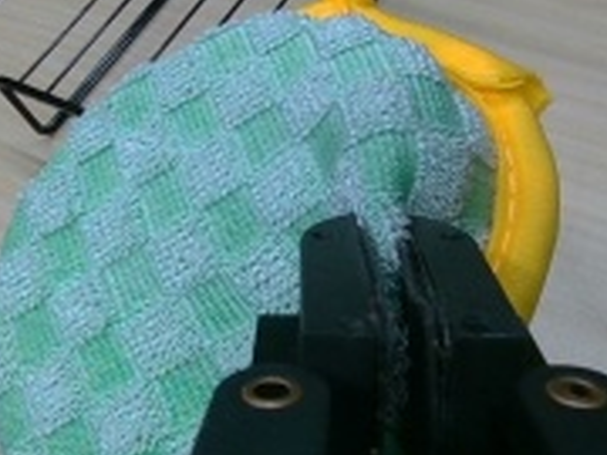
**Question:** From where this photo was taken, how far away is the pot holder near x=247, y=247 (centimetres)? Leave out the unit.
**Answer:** 12.8

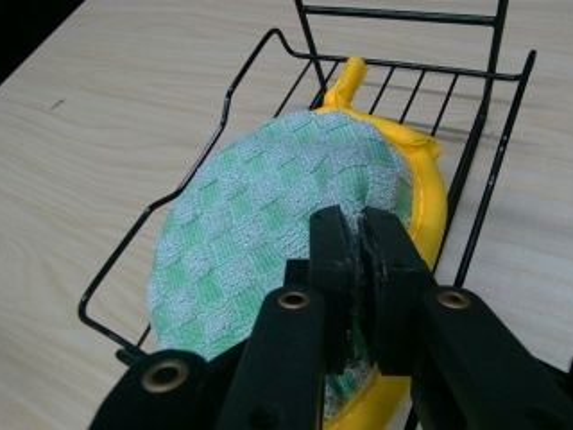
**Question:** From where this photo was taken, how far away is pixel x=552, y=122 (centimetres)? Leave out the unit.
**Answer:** 20.2

